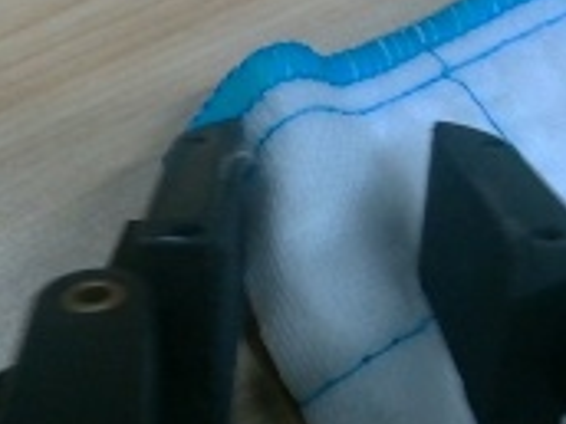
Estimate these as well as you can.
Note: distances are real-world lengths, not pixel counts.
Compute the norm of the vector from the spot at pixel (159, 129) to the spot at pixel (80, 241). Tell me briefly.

Just about 2.3 centimetres.

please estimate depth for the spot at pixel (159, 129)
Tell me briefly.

Maybe 11.7 centimetres.

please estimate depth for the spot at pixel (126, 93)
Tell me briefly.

11.9 centimetres or so.

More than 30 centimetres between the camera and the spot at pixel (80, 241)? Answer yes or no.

No

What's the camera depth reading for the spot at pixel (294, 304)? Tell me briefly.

The camera is 9.1 centimetres from the spot at pixel (294, 304).

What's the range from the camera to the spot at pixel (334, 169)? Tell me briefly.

Around 9.5 centimetres.

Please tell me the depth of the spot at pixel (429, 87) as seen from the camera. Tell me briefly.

Roughly 11.0 centimetres from the viewpoint.

